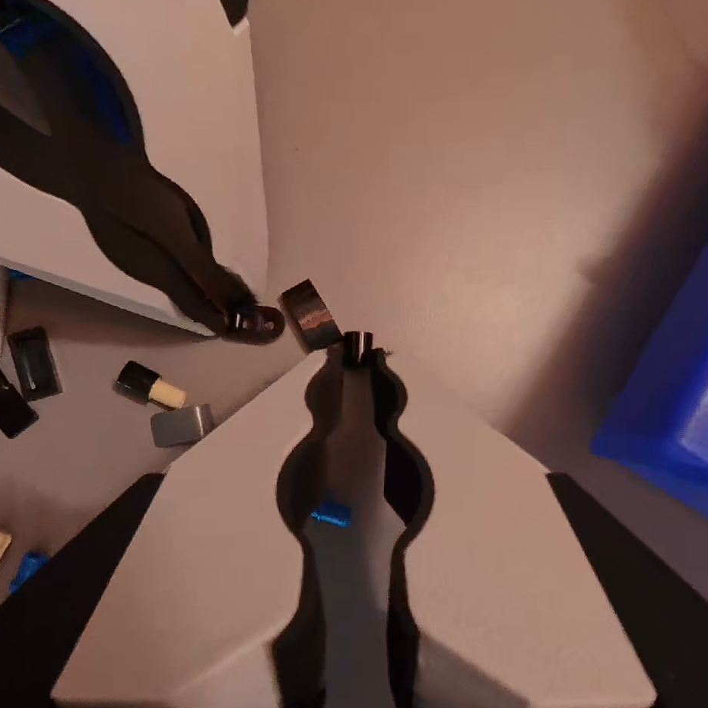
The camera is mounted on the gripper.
What depth would a depth sensor at the camera report for the point at (237, 277)? Tell me briefly.
The point at (237, 277) is at a depth of 13.8 cm.
From the point at (455, 265), how far is the point at (666, 691)? Tell me briefly.
Taking depth into account, the point at (455, 265) and the point at (666, 691) are 11.6 cm apart.
The point at (455, 265) — depth? Tell me briefly.
Measured from the camera, the point at (455, 265) is 16.1 cm away.
The point at (528, 131) to the point at (237, 277), how far? Tell me briefly.
Between the point at (528, 131) and the point at (237, 277), the distance is 8.7 cm.
Tell me how far into the scene the point at (398, 214) sits, measured from the camera. Tell me briefly.
The point at (398, 214) appears at a camera distance of 16.1 cm.
i need the depth for the point at (694, 350)
Tell me briefly.
The camera sees the point at (694, 350) at a depth of 11.7 cm.
